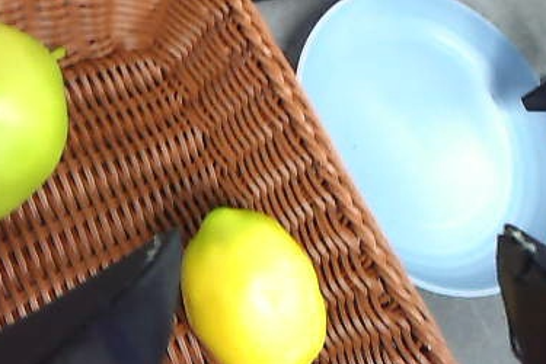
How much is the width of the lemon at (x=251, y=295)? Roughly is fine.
roughly 3 in
